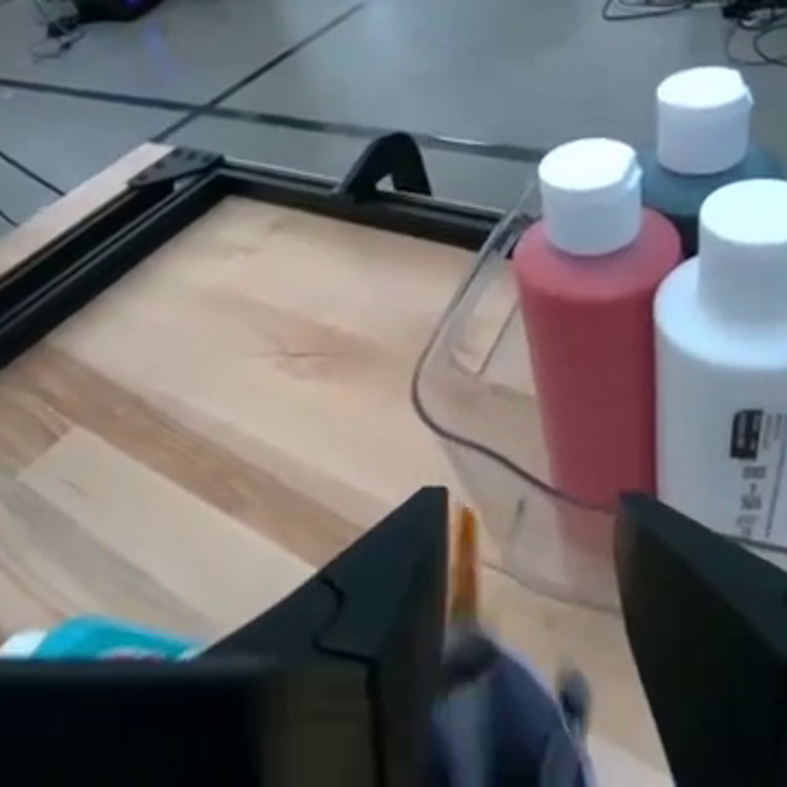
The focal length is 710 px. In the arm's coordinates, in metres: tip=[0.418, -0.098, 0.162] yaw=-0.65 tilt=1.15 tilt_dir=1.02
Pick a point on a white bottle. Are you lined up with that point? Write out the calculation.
White bottle: at (755, 353)
Where the gripper would land, going straight down: below the image
Offset right in the image ~ 0.052 m
Offset up in the image ~ 0.064 m
Image right, in the arm's axes = (cos(yaw), sin(yaw)) = (cos(-0.65), sin(-0.65)) = (0.796, -0.605)
Image up, in the arm's axes = (-sin(yaw), cos(yaw)) = (0.605, 0.796)
Move = offset right * image right + offset up * image up = 0.052 * (0.796, -0.605) + 0.064 * (0.605, 0.796) = (0.080, 0.019) m
New position = tip + move = (0.418, -0.098) + (0.080, 0.019) = (0.498, -0.079) m
Length of the move = sqrt(0.080**2 + 0.019**2) = 0.082 m
Lined up (within 0.02 m)? 0.082 >= 0.02, so no
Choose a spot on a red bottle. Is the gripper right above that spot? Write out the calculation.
Red bottle: at (595, 329)
Where the gripper would land, going straight down: below the image
Offset right in the image ~ 0.017 m
Offset up in the image ~ 0.092 m
Image right, in the arm's axes = (cos(yaw), sin(yaw)) = (cos(-0.65), sin(-0.65)) = (0.796, -0.605)
Image up, in the arm's axes = (-sin(yaw), cos(yaw)) = (0.605, 0.796)
Move = offset right * image right + offset up * image up = 0.017 * (0.796, -0.605) + 0.092 * (0.605, 0.796) = (0.069, 0.063) m
New position = tip + move = (0.418, -0.098) + (0.069, 0.063) = (0.487, -0.035) m
Length of the move = sqrt(0.069**2 + 0.063**2) = 0.093 m
Lined up (within 0.02 m)? 0.093 >= 0.02, so no
